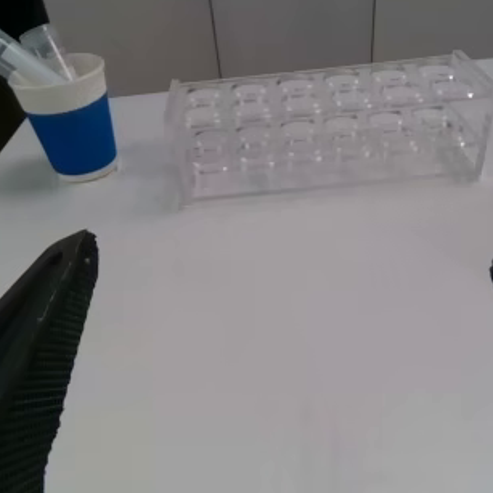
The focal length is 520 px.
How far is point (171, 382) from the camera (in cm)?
28.7
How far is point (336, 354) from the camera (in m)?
0.29
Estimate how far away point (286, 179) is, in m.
0.41
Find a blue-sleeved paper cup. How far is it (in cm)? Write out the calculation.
Location: (68, 108)
Endpoints: (36, 132), (107, 108)
Span in pixels = sqrt((107 - 36)**2 + (132 - 108)**2) = 75 px
Real span ~ 6.2 cm
Depth = focal length * real span / span in pixels = 520 * 6.2 / 75 = 43.0 cm
